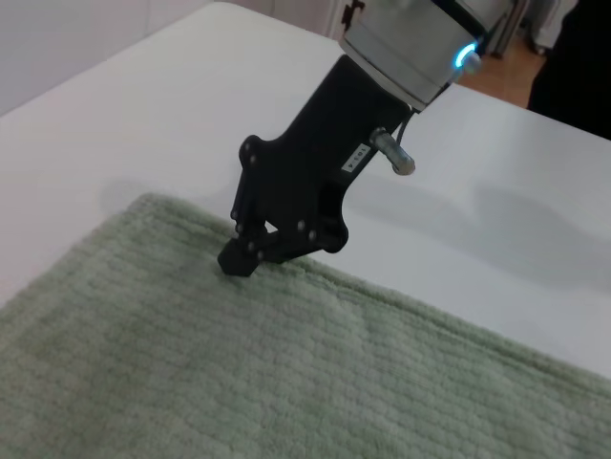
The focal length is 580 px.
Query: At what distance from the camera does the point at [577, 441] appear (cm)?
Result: 32.3
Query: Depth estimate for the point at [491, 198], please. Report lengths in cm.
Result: 52.7
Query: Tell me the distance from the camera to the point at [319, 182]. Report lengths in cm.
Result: 31.1
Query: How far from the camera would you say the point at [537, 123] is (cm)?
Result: 68.0
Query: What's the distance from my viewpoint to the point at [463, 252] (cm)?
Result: 45.3
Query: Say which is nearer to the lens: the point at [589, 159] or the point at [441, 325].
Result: point at [441, 325]
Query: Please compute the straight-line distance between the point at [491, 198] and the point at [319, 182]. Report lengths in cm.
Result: 27.0
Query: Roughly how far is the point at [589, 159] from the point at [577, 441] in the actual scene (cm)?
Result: 40.6
